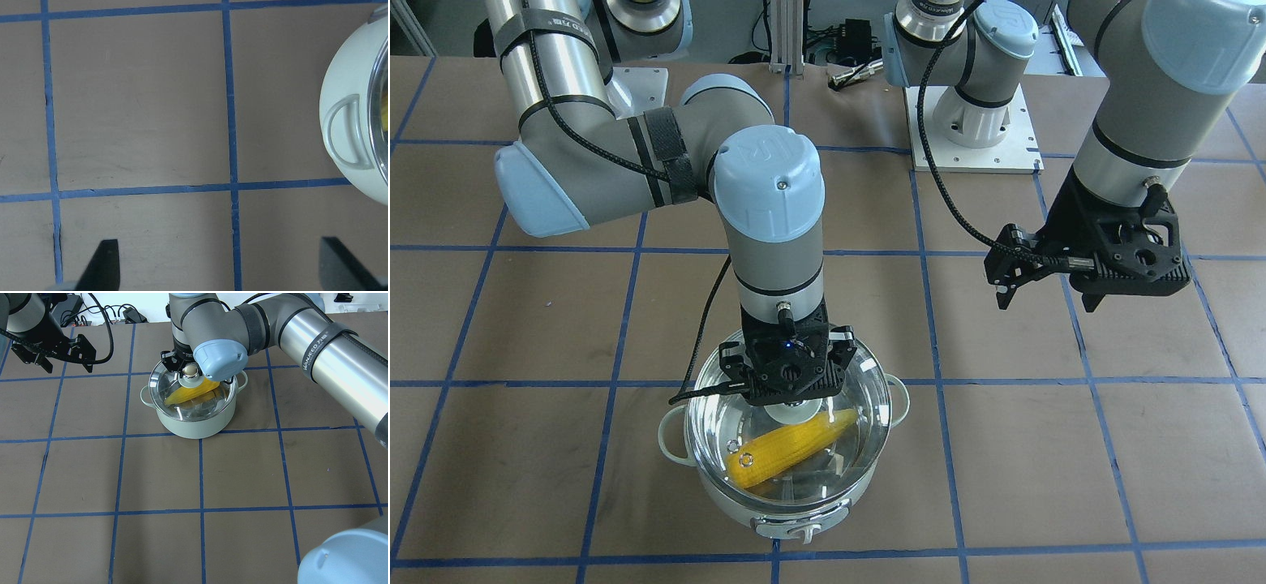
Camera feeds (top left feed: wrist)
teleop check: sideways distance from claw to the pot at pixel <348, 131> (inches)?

Right by 5.6 inches

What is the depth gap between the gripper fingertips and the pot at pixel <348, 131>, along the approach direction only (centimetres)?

Approx. 16.4 centimetres

